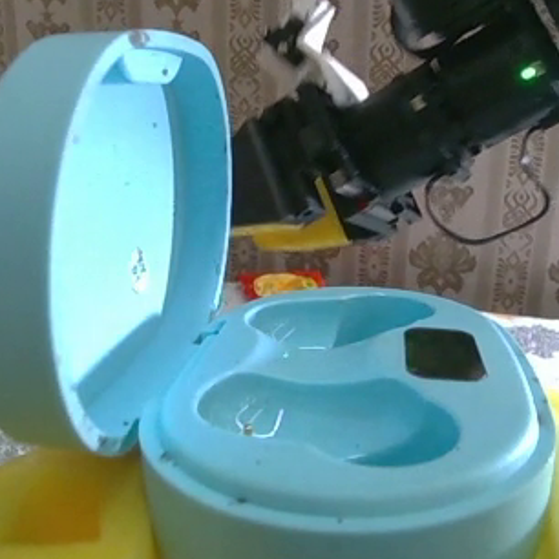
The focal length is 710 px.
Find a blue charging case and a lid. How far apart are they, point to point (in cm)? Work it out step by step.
Blue charging case: pixel (362, 448), depth ≈ 7.1 cm
Lid: pixel (94, 214), depth ≈ 7.9 cm
Offset in the image plane ≈ 3.7 cm
Depth offset = 7.9 - 7.1 = 0.8 cm
Total distance = sqrt(offset in the image plane^2 + depth offset^2) = sqrt(3.7^2 + 0.8^2) = 3.8 cm
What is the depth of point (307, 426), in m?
0.073
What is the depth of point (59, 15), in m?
0.730
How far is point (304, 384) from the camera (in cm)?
7.6
